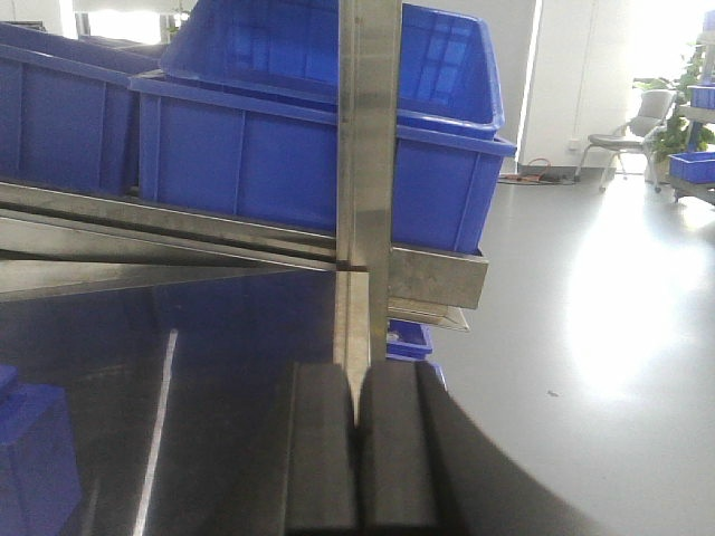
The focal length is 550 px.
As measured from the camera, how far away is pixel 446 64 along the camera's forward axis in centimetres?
95.5

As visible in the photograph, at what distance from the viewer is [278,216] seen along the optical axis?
0.727 m

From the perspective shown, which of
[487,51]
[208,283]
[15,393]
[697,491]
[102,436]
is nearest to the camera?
[15,393]

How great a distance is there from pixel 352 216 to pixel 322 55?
0.417 m

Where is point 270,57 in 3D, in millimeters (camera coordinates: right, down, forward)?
(-148, -325, 945)

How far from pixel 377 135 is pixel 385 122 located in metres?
0.018

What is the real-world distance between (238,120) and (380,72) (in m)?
0.200

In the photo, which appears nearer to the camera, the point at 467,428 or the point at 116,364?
the point at 467,428

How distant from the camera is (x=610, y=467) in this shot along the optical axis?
58.98 inches

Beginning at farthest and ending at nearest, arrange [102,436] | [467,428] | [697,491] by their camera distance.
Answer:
[697,491], [102,436], [467,428]

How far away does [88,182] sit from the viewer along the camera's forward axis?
0.764 metres

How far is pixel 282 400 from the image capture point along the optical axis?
0.330 feet

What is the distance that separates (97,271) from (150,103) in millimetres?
214

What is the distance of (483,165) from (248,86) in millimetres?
307

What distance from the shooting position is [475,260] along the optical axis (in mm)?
713

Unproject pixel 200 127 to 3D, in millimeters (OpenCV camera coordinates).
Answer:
(-196, -151, 691)

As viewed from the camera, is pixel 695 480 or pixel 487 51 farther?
pixel 695 480

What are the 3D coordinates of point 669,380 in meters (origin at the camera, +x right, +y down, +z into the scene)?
(1.083, 0.458, 1.942)

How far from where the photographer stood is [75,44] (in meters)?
0.923

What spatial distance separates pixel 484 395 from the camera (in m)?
1.830

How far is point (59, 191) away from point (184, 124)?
7.01 inches

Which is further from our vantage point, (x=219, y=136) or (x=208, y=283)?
(x=219, y=136)

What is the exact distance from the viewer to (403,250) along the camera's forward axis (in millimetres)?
707
